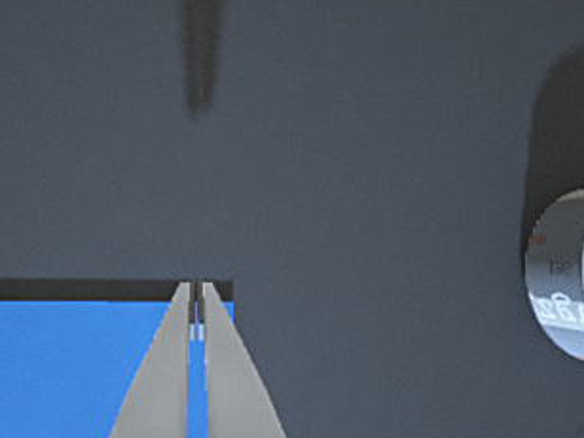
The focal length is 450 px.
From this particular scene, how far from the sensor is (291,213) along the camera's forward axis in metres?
0.201

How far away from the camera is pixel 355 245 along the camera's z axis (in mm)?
212

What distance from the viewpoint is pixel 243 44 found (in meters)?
0.198

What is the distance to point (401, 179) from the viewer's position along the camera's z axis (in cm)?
22.3

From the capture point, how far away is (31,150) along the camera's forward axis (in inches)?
6.34

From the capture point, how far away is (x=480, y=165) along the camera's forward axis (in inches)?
9.47

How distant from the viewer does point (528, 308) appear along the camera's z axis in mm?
245

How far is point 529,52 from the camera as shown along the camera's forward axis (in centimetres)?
25.8
